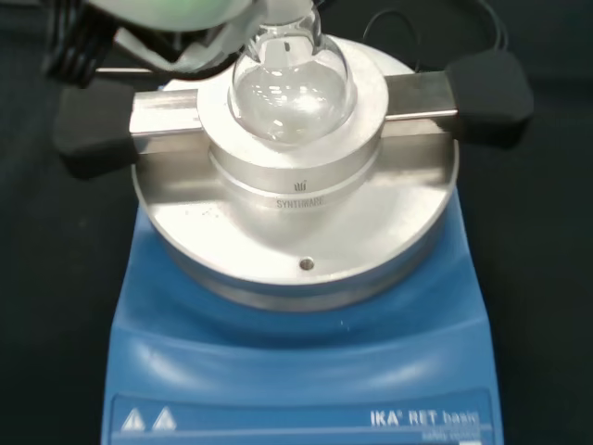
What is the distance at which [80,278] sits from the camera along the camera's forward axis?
0.318m

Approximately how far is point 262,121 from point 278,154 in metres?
0.014

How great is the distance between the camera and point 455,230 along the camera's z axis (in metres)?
0.271

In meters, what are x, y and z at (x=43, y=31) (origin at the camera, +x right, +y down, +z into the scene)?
(-0.193, -0.144, 0.430)

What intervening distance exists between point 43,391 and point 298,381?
5.40 inches

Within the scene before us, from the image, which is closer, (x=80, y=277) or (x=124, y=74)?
(x=80, y=277)

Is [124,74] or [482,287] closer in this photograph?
[482,287]

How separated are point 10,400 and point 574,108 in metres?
0.385

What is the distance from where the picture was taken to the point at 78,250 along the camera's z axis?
12.89 inches

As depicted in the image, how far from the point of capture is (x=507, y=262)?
324 mm

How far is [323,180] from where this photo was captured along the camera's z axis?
23.0 cm

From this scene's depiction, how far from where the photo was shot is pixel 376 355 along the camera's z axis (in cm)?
23.9

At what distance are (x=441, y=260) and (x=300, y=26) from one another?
4.94 inches

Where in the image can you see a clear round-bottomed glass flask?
(292,88)

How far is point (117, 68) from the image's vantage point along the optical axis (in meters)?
0.412

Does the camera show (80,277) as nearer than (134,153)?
No

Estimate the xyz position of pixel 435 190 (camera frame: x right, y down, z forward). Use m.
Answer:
(0.059, -0.014, 0.247)

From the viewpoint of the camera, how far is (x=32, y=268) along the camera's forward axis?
321 millimetres
